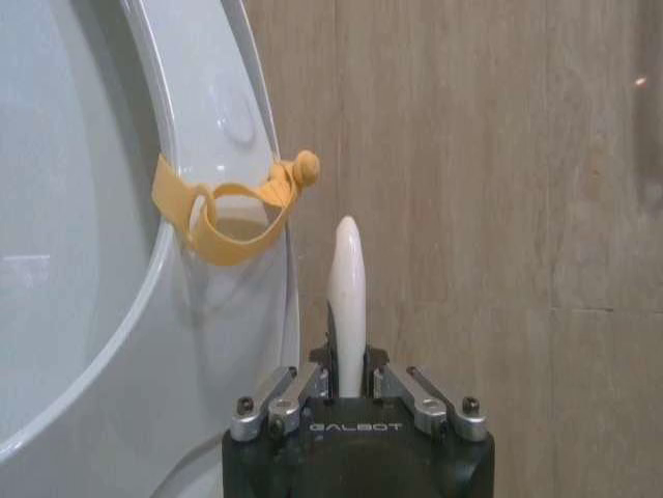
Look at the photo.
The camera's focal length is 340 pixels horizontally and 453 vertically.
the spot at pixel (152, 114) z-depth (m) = 0.201
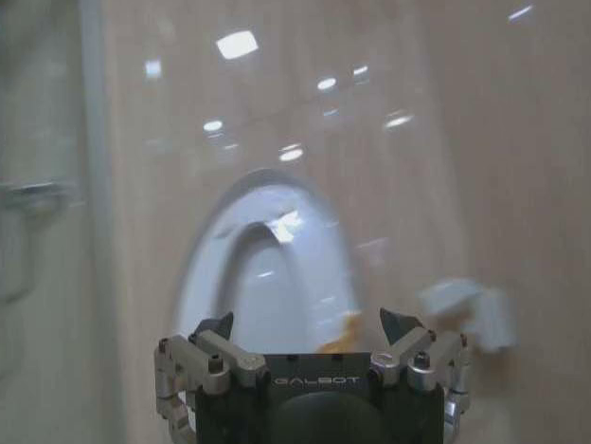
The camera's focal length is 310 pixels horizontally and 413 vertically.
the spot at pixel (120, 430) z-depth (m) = 0.918
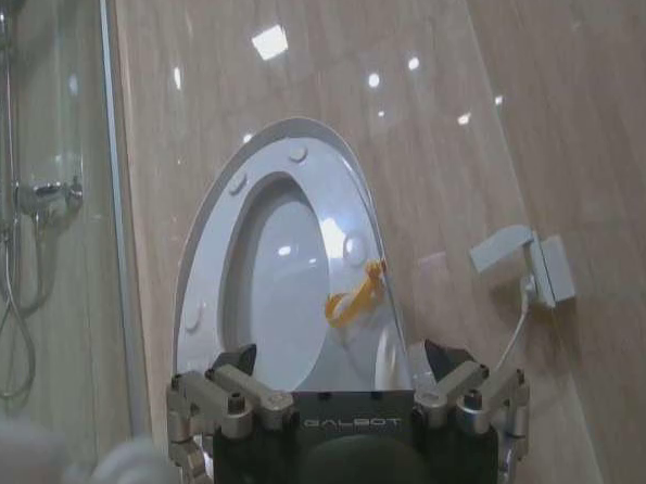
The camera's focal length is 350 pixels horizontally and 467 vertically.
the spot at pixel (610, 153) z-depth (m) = 0.368
